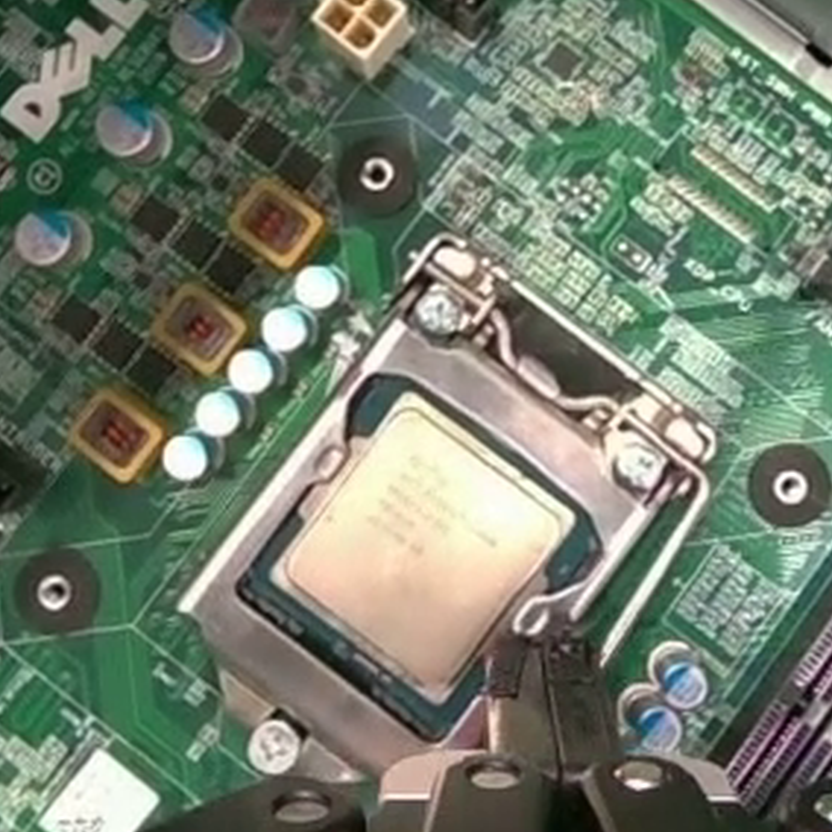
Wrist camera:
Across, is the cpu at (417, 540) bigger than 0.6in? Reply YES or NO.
YES.
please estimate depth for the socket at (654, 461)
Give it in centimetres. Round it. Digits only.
17
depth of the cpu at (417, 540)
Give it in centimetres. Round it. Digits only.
16
